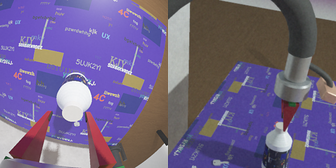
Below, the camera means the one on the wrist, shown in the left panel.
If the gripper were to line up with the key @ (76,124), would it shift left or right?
Right.
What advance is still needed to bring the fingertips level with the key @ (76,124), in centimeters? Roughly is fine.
14 centimeters.
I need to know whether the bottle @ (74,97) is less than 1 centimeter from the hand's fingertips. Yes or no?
No.
